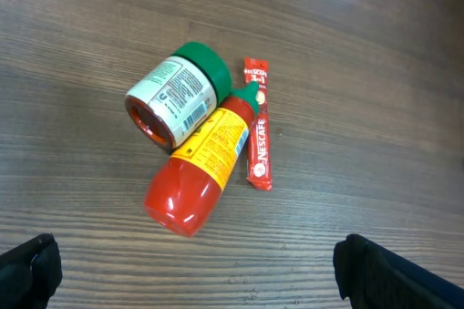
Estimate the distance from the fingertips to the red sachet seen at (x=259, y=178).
23.7 centimetres
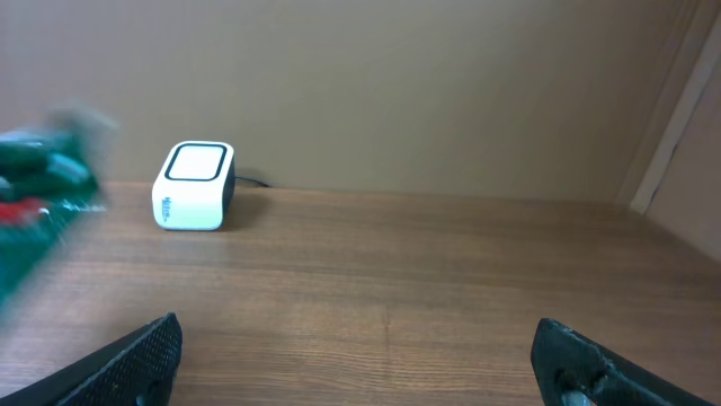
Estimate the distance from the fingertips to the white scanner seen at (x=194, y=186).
43.2 centimetres
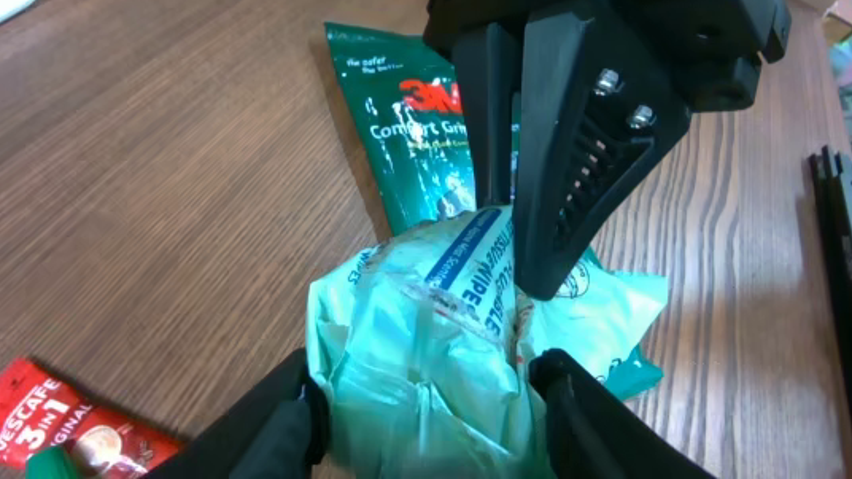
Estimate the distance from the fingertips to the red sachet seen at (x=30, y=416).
18.7 centimetres
